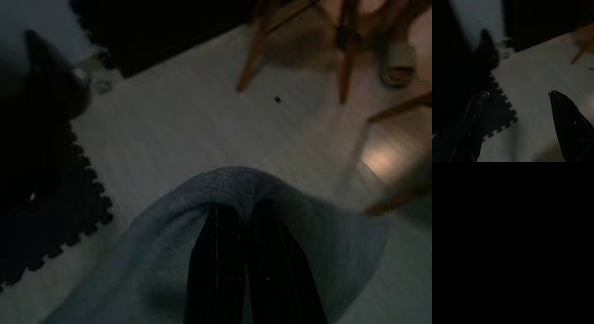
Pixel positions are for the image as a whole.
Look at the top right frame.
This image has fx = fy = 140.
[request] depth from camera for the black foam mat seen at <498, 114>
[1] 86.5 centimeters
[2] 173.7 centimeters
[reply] [1]
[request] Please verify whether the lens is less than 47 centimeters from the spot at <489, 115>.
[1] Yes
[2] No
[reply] [2]
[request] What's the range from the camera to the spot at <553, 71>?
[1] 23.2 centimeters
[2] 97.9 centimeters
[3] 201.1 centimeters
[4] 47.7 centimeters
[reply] [2]
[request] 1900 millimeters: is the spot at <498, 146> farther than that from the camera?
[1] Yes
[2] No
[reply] [2]
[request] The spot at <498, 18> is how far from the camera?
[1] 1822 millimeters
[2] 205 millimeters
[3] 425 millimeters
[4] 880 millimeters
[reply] [4]
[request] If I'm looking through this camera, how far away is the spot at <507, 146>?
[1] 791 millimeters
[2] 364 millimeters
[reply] [1]
